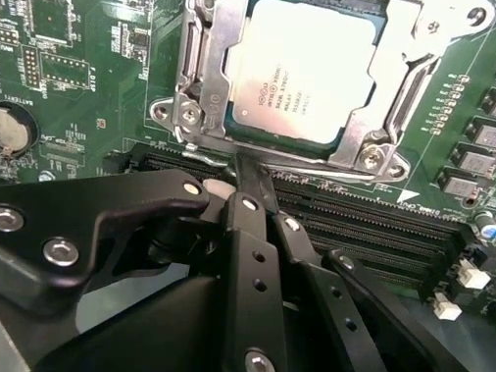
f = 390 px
Range to the cpu?
A: 0.089m B: 0.129m
=> B
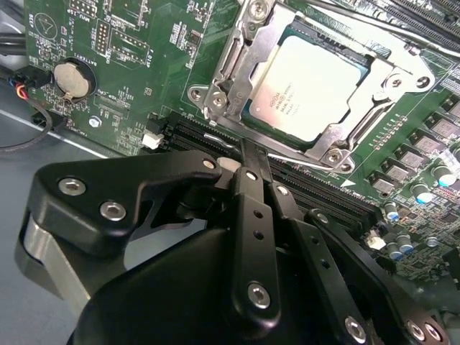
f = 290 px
Range to the motherboard socket?
A: 0.138m B: 0.199m
=> A
